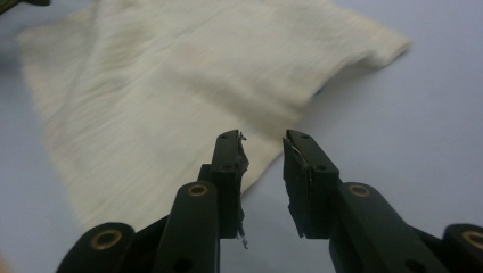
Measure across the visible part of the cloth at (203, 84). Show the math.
Actual size ≈ 28.4 cm
Edges: (46, 140), (376, 23)
Size in pixels = √((376 - 46)² + (140 - 23)²) = 350 px
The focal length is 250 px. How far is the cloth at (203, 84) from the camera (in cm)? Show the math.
Depth = focal length · actual size / size in pixels = 250 · 28.4 / 350 = 20.3 cm
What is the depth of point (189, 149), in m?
0.170
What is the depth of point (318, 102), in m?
0.177
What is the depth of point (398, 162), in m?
0.150
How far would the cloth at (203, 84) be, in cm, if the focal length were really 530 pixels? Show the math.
Depth = focal length · actual size / size in pixels = 530 · 28.4 / 350 = 43.0 cm
